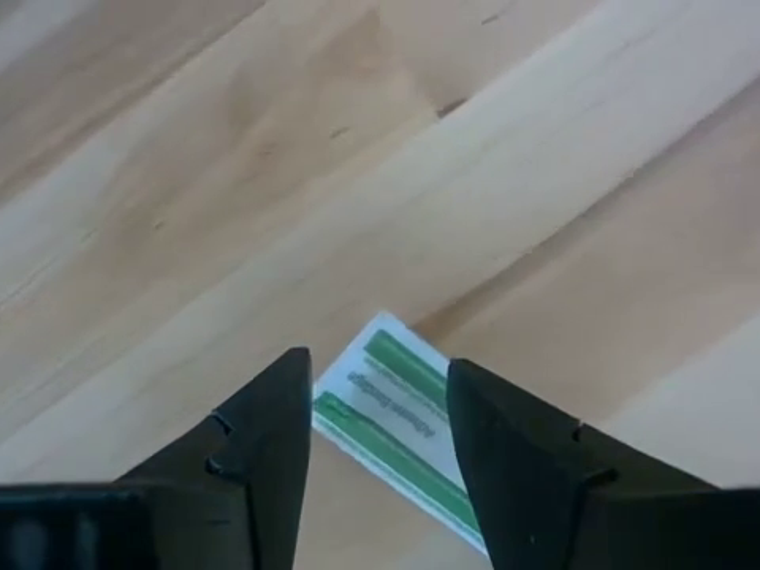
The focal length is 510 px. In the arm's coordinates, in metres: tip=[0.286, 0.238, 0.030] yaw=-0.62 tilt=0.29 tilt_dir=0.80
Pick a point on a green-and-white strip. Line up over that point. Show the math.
Green-and-white strip: pixel (380, 417)
Spot straight below the gripper: (370, 360)
Gap right in the image ≈ 0.003 m
Gap up in the image ≈ -0.014 m
Image right, in the arm's axes = (cos(yaw), sin(yaw)) = (cos(-0.62), sin(-0.62)) = (0.814, -0.581)
Image up, in the arm's axes = (-sin(yaw), cos(yaw)) = (0.581, 0.814)
Move = gap right · image right + gap up · image up = 0.003 · (0.814, -0.581) + (-0.014) · (0.581, 0.814) = (-0.006, -0.013) m
Target = tip + move = (0.286, 0.238) + (-0.006, -0.013) = (0.280, 0.225) m
Length of the move = √((-0.006)² + (-0.013)²) = 0.014 m
Lined up before moving (within 0.02 m)? 0.014 < 0.02, so yes
